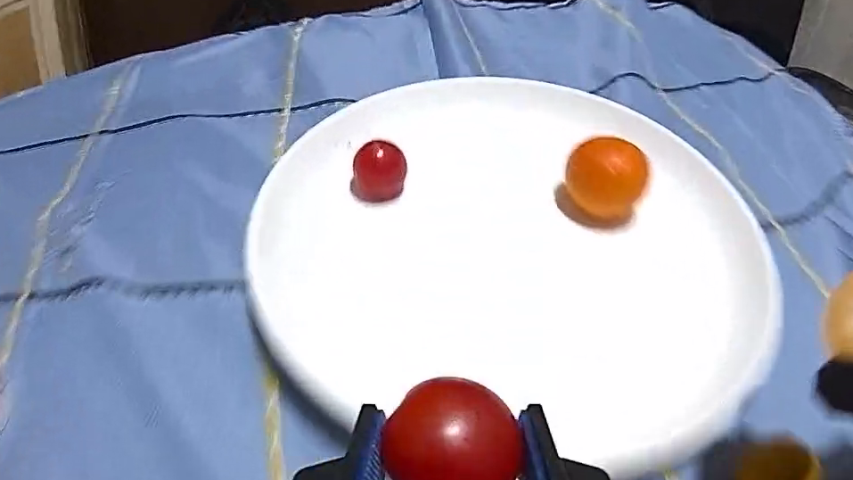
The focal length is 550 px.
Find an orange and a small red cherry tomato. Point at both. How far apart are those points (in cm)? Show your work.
Orange: pixel (605, 177), depth ≈ 26.8 cm
Small red cherry tomato: pixel (378, 169), depth ≈ 27.7 cm
Offset across the image ≈ 11.6 cm
Depth offset = 27.7 - 26.8 = 0.9 cm
Distance = √(offset across the image² + depth offset²) = √(11.6² + 0.9²) = 11.6 cm
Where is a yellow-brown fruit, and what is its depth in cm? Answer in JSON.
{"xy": [777, 478], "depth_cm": 17.7}
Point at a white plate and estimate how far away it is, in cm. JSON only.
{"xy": [369, 316], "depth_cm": 24.3}
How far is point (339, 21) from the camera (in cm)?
44.9
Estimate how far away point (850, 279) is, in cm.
13.7
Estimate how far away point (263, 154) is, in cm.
32.8
